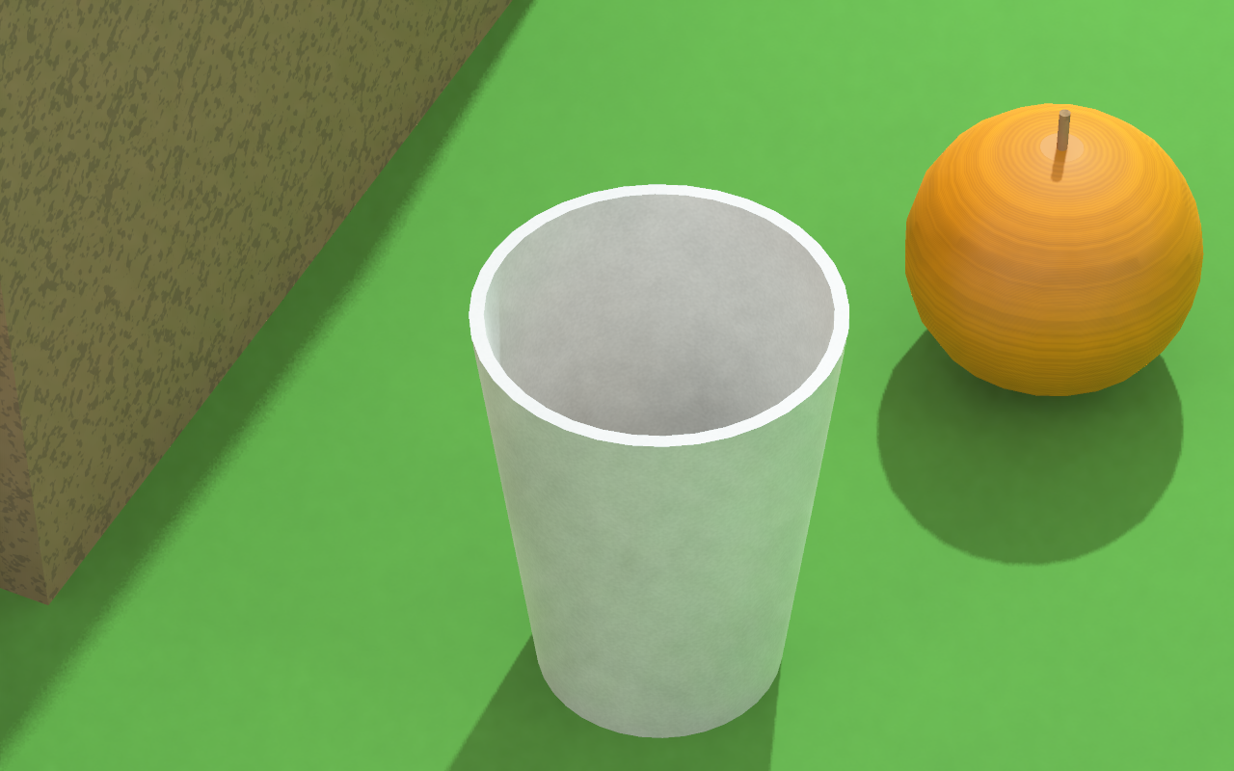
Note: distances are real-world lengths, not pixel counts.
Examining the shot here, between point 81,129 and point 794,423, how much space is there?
16.4 centimetres

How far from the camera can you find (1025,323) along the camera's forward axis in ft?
3.15

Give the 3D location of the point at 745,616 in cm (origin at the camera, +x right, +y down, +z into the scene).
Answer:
(2.7, 4.8, 89.9)

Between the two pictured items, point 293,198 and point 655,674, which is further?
point 293,198

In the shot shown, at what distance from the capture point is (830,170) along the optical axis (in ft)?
3.46

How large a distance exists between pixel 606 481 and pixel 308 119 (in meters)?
0.18

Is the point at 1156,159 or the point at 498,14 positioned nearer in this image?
the point at 1156,159

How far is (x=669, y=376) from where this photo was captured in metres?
0.93

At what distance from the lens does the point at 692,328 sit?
918 mm

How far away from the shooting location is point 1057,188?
3.139 ft

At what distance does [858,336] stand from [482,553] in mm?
111

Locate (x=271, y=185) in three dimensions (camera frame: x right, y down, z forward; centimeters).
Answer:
(-8.0, -4.6, 99.6)

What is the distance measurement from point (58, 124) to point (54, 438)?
7.8cm

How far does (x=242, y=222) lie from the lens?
0.99 meters

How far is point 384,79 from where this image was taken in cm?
103.9

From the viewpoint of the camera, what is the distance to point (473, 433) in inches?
38.97

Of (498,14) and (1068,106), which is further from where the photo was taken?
(498,14)
